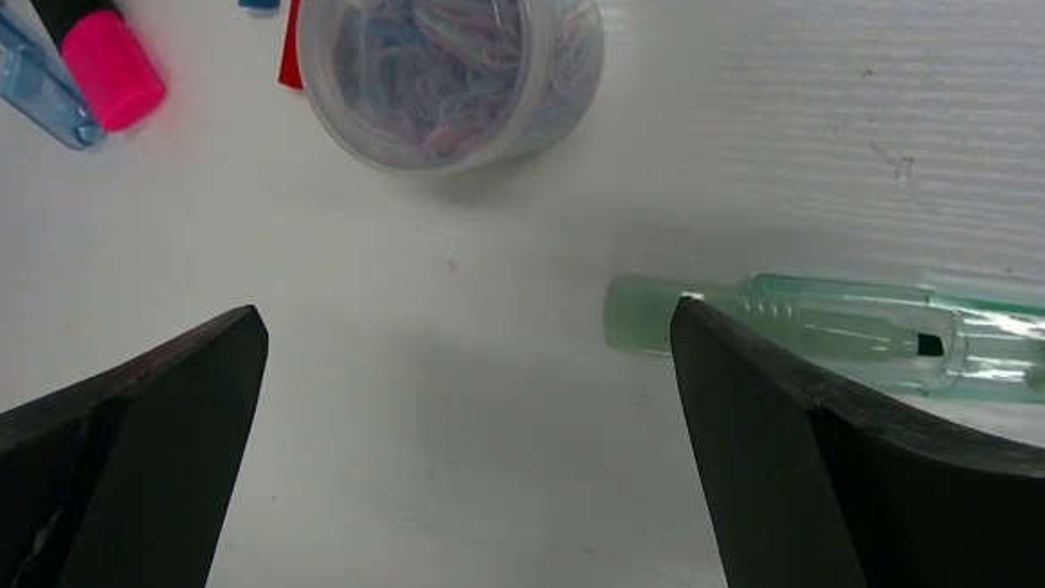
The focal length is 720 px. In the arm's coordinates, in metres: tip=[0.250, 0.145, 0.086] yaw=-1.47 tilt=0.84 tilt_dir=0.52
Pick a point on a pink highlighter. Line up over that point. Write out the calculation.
Pink highlighter: pixel (114, 73)
Going straight down, the gripper lands at: (560, 271)
Offset right in the image ≈ -0.151 m
Offset up in the image ≈ 0.061 m
Image right, in the arm's axes = (cos(yaw), sin(yaw)) = (cos(-1.47), sin(-1.47)) = (0.101, -0.995)
Image up, in the arm's axes = (-sin(yaw), cos(yaw)) = (0.995, 0.101)
Move = offset right * image right + offset up * image up = -0.151 * (0.101, -0.995) + 0.061 * (0.995, 0.101) = (0.045, 0.156) m
Target = tip + move = (0.250, 0.145) + (0.045, 0.156) = (0.295, 0.301) m
Distance to move = sqrt(0.045^2 + 0.156^2) = 0.162 m
Lined up before the move (within 0.02 m)? 0.162 >= 0.02, so no
